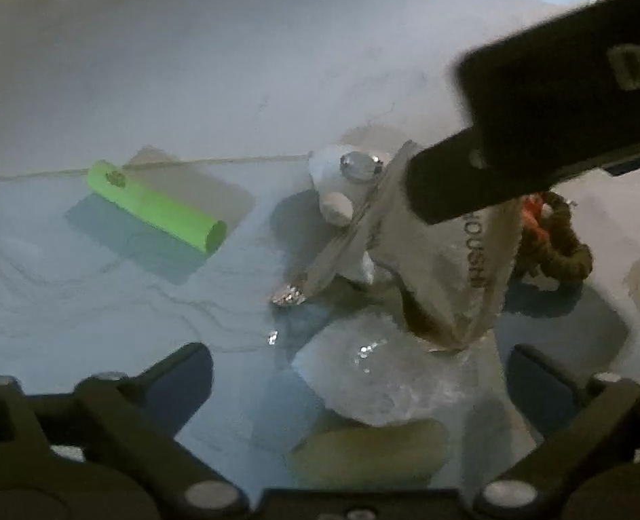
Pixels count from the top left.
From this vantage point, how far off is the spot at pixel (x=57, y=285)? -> 21 cm
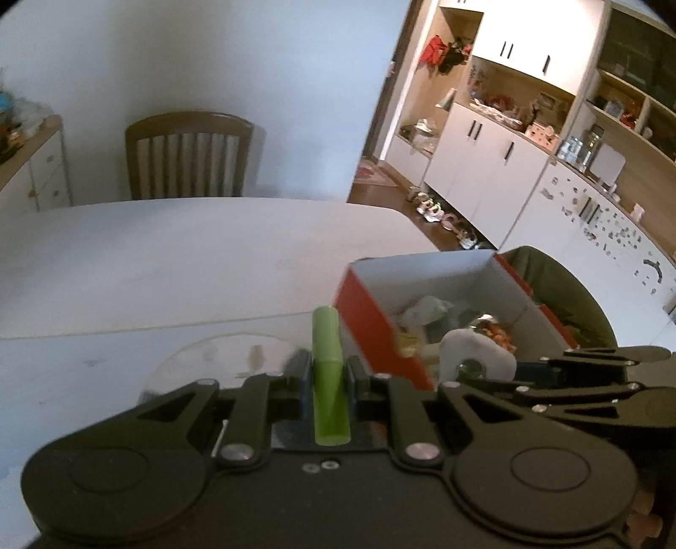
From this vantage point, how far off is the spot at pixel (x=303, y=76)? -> 100 cm
